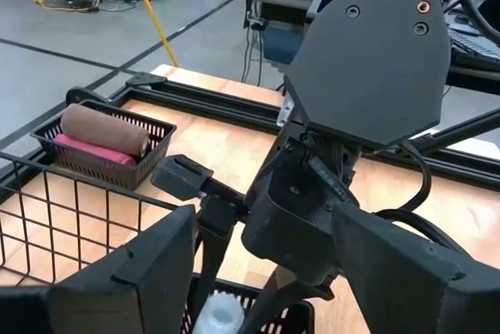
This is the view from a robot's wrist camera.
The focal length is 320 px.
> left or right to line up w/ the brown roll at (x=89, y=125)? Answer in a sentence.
Horizontally, the brown roll at (x=89, y=125) is offset from the gripper to the left.
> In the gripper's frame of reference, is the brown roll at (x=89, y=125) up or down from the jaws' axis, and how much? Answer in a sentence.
The up/down offset of the brown roll at (x=89, y=125) from the tool axis, in the gripper's frame, is 4.5cm down.
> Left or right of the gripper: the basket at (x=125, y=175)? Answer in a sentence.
From the hand's current position, the basket at (x=125, y=175) is to the left.
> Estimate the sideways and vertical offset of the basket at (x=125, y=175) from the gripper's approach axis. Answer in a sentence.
Aligning the claw with the basket at (x=125, y=175) in gripper coordinates takes 14.9cm left and 10.4cm down.
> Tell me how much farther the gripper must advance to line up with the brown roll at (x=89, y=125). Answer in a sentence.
The fingertips would draw level with the brown roll at (x=89, y=125) after a forward move of 29.7cm.
